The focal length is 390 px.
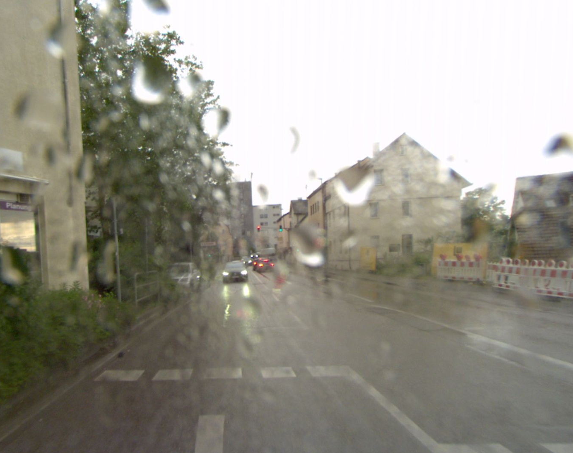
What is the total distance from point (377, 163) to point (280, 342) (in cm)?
3052

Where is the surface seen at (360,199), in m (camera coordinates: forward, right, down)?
(36.09, 5.94, -2.19)

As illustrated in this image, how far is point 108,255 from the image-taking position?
14.6 meters

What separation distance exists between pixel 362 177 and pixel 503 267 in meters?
20.2

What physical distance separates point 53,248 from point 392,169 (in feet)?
103

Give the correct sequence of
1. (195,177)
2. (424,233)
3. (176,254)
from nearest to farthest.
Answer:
(195,177)
(176,254)
(424,233)

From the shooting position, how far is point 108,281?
15.1m

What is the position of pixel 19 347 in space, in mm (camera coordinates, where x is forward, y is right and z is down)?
(3871, -3067, 1372)

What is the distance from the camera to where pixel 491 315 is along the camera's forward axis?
20004 mm

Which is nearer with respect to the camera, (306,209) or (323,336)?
(323,336)

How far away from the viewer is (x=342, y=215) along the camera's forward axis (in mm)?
39857

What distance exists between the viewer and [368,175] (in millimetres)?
36385

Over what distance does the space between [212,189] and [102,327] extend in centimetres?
1838

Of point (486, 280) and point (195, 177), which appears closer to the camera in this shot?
point (486, 280)

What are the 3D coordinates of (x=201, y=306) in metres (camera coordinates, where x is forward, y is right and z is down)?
(14.37, -3.32, 3.06)

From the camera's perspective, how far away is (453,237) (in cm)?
3217

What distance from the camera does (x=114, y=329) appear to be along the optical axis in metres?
6.53

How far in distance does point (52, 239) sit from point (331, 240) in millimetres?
35981

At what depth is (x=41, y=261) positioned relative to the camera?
29.8 ft

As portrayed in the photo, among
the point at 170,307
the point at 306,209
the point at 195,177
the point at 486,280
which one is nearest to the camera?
the point at 170,307

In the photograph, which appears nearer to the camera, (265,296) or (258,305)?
(258,305)

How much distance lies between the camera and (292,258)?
2916 inches

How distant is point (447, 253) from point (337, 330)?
15.2m
